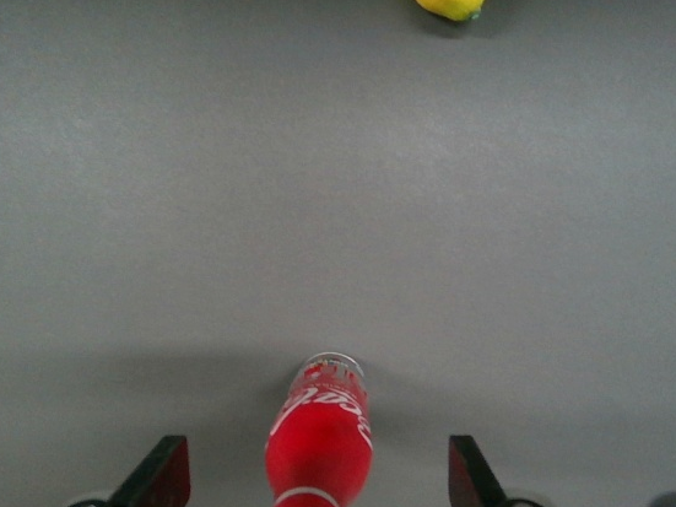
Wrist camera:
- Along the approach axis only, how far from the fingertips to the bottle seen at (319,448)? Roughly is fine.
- ~3 centimetres
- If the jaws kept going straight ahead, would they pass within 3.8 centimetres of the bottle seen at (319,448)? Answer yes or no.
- yes
